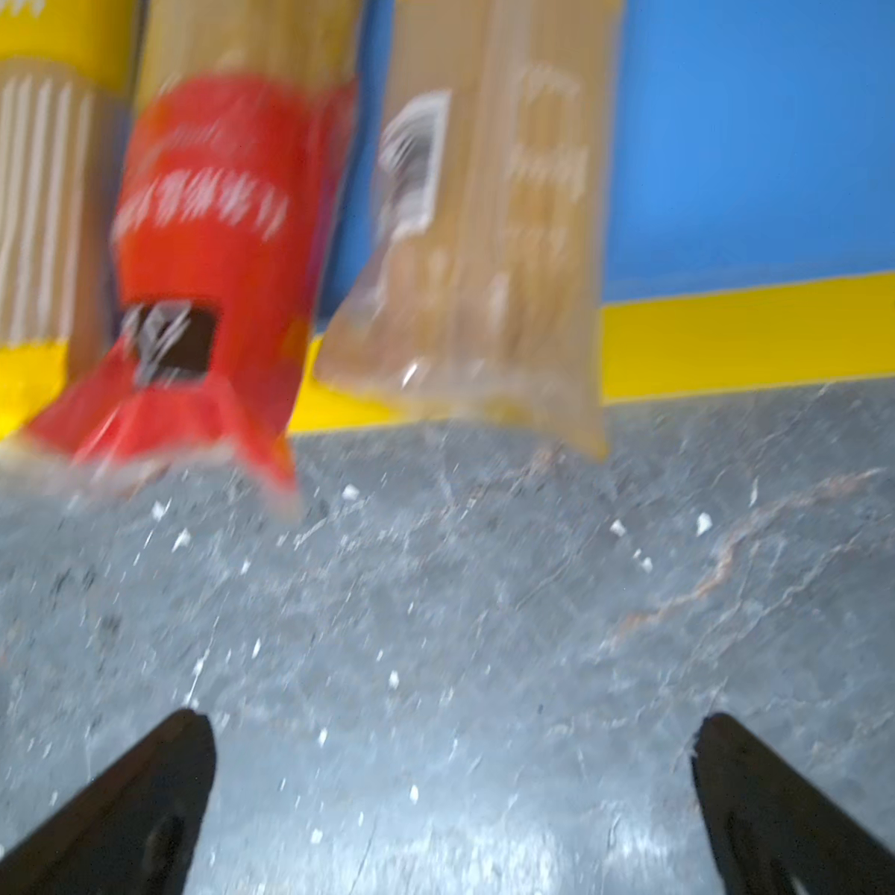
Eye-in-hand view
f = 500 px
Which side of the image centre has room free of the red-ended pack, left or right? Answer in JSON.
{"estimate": "right"}
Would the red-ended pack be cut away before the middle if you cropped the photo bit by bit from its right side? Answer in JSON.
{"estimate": "no"}
